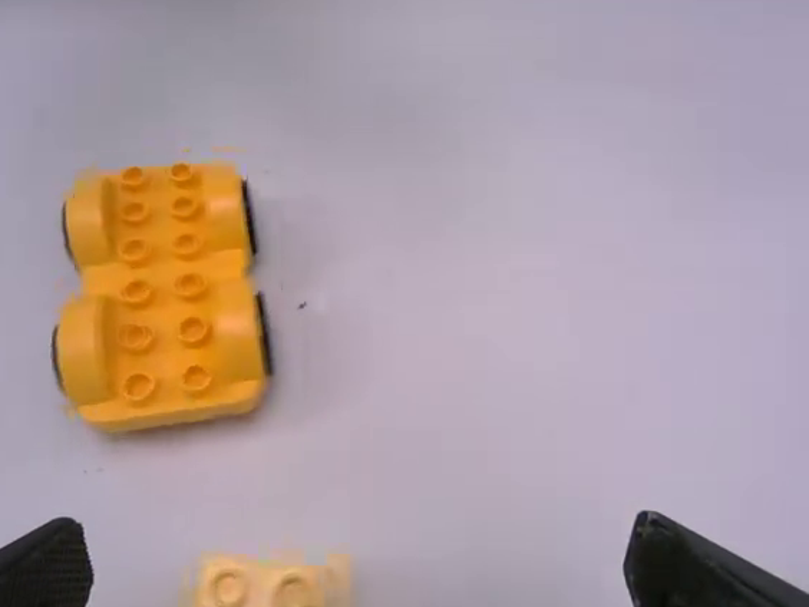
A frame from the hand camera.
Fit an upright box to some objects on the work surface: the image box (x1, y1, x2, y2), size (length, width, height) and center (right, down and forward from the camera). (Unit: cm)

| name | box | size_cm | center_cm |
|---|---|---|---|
| yellow toy car base | [52, 164, 270, 430] | [9.0, 5.6, 3.3] | [-7.5, -0.5, 17.4] |

